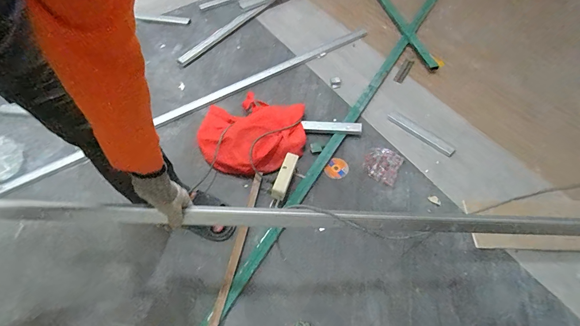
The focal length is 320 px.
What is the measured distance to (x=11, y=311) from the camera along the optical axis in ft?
2.914

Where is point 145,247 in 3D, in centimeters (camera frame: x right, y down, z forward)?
(-45.6, 26.7, 100.6)

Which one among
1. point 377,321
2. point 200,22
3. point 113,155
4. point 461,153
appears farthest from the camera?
point 200,22

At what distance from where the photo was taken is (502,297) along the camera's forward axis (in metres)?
0.860

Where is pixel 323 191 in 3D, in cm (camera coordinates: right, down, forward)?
(11.3, 9.7, 108.1)

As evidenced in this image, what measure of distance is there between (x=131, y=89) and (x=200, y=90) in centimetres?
104.7

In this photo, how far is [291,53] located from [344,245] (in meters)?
0.968

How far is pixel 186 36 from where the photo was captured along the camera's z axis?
1638 millimetres

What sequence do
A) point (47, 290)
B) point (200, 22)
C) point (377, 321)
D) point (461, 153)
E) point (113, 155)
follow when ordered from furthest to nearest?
point (200, 22), point (461, 153), point (47, 290), point (377, 321), point (113, 155)

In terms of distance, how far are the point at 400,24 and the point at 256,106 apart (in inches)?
36.88

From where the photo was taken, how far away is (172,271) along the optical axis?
95.5 centimetres

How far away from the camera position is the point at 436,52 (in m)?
1.809

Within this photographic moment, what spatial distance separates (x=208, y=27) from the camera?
1.690 metres

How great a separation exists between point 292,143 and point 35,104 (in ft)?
2.510

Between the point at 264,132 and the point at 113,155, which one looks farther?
the point at 264,132

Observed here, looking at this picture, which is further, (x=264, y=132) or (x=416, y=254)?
(x=264, y=132)

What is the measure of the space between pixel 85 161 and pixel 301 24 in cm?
121.2

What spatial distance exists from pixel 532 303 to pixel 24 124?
187.6 cm

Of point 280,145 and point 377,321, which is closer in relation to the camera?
point 377,321

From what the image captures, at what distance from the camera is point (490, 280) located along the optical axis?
0.890 m

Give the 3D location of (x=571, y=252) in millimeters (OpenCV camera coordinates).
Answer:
(812, 259, 919)

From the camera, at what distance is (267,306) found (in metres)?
0.877

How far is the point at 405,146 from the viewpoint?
1.216 m
